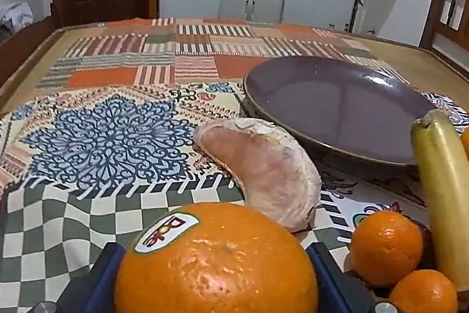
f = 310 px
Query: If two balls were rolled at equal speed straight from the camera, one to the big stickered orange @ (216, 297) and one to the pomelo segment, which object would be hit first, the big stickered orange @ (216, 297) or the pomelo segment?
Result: the big stickered orange
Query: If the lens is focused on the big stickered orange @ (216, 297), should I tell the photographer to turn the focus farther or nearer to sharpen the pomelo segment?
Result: farther
